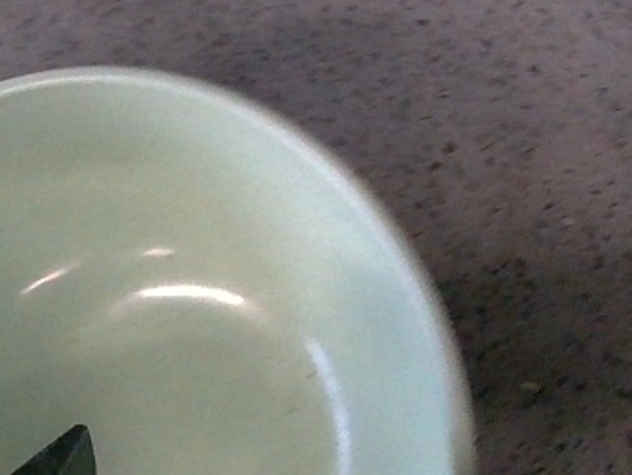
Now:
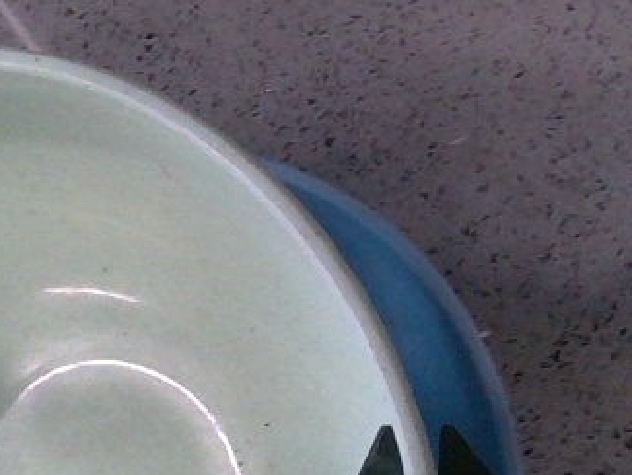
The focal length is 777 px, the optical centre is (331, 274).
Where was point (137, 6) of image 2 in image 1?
out of view
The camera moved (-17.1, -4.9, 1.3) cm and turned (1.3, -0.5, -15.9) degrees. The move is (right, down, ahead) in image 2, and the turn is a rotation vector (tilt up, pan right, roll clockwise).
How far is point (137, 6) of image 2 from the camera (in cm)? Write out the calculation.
Match in image 1: out of view, so can't triangulate
Estimated depth ≈ 20.5 cm
